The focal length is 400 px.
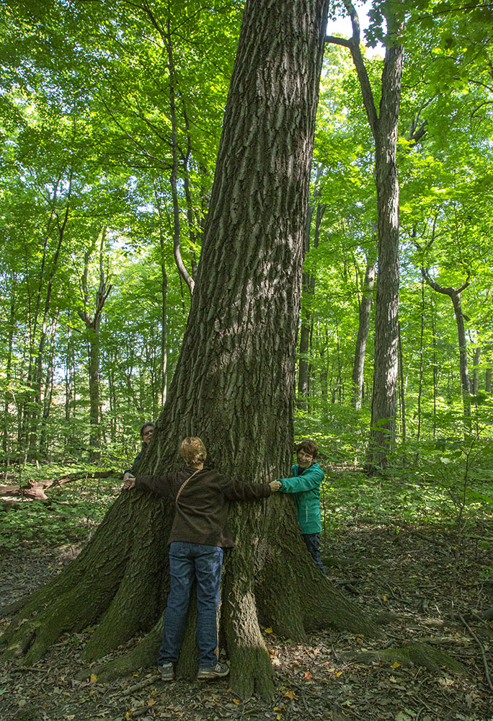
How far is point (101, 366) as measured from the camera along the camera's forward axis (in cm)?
2197

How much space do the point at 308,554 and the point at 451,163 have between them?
502 inches

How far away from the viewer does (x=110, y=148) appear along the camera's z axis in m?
8.48

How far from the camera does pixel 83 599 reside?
314 centimetres

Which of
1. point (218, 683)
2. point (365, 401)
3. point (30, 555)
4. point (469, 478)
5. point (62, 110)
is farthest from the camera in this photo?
point (365, 401)

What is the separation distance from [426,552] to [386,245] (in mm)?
5800

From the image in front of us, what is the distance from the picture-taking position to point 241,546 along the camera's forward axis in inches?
117

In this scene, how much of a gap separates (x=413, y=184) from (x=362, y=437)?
8.37 meters

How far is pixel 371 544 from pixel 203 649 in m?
3.59

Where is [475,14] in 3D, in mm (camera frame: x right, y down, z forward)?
(2075, -3133, 3656)

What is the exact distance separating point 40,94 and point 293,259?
365 inches

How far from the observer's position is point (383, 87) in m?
8.16

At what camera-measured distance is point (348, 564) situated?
481cm

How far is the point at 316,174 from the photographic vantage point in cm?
2008

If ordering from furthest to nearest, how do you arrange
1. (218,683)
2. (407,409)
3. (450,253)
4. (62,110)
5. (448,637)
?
1. (407,409)
2. (450,253)
3. (62,110)
4. (448,637)
5. (218,683)

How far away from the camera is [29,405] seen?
330 inches

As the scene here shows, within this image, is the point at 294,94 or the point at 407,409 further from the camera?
the point at 407,409

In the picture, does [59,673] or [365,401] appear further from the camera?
[365,401]

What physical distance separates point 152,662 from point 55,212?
1423cm

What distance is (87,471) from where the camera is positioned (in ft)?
22.9

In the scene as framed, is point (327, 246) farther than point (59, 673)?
Yes

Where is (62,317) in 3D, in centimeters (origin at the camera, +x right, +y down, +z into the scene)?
(-810, -189, 1773)

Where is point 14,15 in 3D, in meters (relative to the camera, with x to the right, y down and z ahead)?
(-4.04, -6.02, 7.04)
